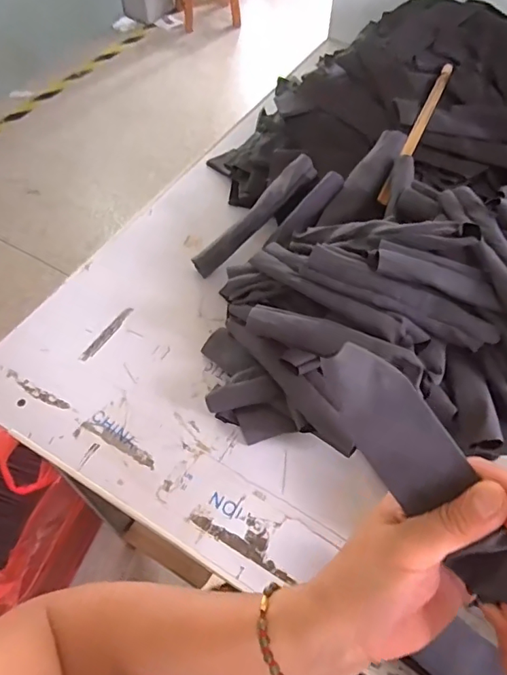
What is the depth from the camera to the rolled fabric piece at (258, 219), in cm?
58.6
